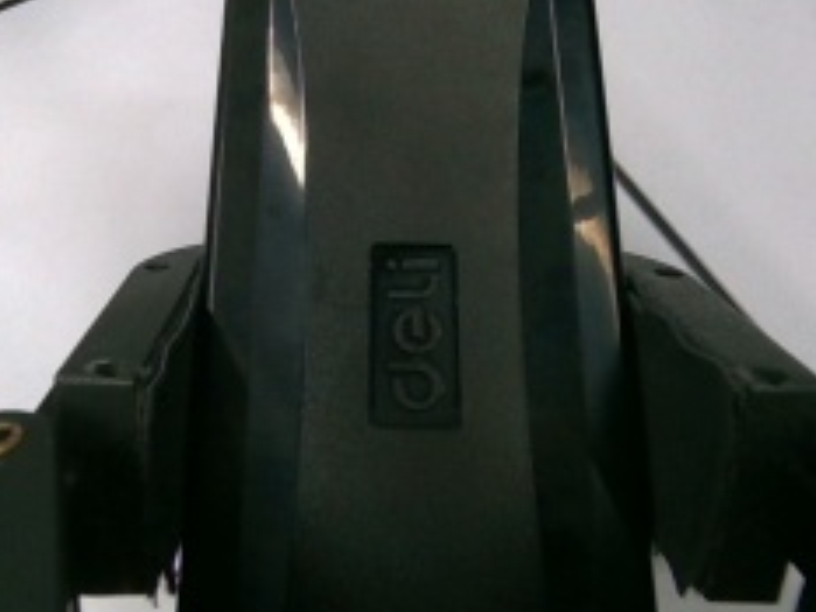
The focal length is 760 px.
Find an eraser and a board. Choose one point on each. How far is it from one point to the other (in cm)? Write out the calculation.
Eraser: at (408, 260), depth ≈ 7.6 cm
Board: at (40, 141), depth ≈ 19.9 cm
Gap across the image ≈ 8.8 cm
Depth gap = 19.9 − 7.6 = 12.3 cm
Distance = √(gap across the image² + depth gap²) = √(8.8² + 12.3²) = 15.1 cm
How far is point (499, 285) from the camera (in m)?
0.075
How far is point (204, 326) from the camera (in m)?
0.077
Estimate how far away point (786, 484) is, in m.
0.062
